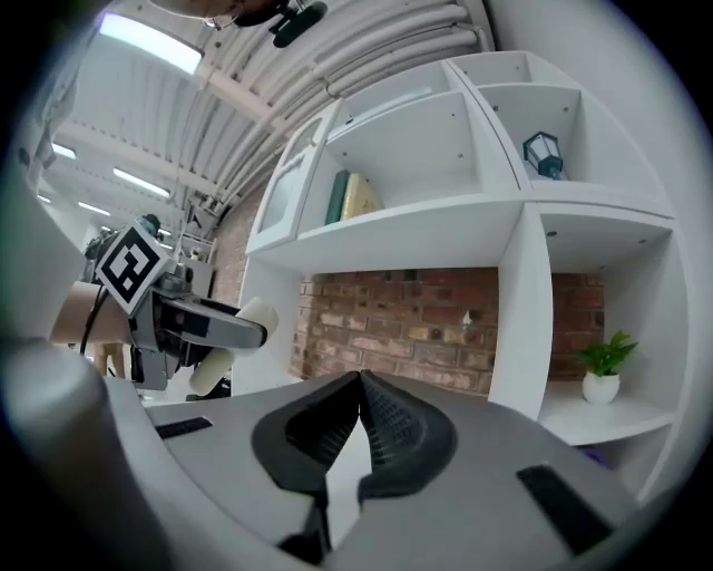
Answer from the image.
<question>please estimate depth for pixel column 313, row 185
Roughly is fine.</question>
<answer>42 centimeters</answer>
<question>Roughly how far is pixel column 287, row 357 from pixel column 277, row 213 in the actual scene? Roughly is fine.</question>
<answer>59 centimeters</answer>
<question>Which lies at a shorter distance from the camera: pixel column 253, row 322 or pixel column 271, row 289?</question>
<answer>pixel column 253, row 322</answer>
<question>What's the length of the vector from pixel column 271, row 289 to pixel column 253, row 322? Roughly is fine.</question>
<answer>53 centimeters</answer>
